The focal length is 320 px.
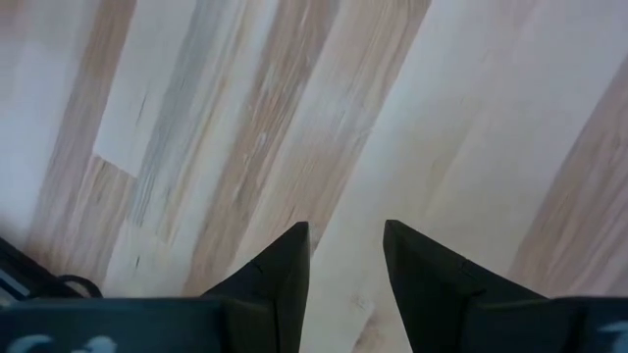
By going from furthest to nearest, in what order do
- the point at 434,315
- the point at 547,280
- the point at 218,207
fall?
the point at 218,207, the point at 547,280, the point at 434,315

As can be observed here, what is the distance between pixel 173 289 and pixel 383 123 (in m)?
0.17

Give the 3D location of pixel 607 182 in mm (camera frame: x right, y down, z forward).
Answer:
(130, 1, 141)

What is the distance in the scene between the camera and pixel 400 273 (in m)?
0.09

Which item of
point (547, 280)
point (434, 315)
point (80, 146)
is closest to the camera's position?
point (434, 315)

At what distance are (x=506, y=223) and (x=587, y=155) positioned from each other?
0.04 m

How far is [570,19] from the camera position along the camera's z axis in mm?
141

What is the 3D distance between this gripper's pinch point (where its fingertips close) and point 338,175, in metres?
0.07

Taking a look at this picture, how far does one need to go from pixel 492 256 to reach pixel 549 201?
0.120 ft

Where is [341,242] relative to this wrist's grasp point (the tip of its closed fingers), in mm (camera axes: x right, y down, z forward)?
(4, 16, 67)

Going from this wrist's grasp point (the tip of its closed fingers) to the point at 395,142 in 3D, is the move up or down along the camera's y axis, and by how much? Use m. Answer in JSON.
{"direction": "up", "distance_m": 0.038}

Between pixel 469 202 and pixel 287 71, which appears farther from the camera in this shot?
pixel 287 71

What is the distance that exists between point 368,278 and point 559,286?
9.0 cm

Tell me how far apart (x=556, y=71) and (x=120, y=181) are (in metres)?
0.26

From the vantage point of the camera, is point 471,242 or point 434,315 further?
point 471,242

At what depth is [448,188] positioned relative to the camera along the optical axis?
15.9 centimetres

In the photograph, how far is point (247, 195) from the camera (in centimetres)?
19.1

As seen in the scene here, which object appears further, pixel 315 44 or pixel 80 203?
pixel 80 203

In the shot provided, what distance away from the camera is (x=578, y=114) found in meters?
0.14

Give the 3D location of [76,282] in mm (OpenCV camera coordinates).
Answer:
(-181, 78, 236)

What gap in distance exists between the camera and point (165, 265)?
0.697 ft

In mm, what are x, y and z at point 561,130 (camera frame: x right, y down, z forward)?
(112, -22, 144)

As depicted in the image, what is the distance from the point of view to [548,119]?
0.477ft

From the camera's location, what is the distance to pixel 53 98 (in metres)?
0.23

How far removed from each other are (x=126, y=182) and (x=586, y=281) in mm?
269

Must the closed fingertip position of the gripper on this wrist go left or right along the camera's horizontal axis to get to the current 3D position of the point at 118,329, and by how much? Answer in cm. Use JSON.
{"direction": "left", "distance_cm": 3.3}

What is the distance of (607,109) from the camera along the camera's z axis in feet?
0.46
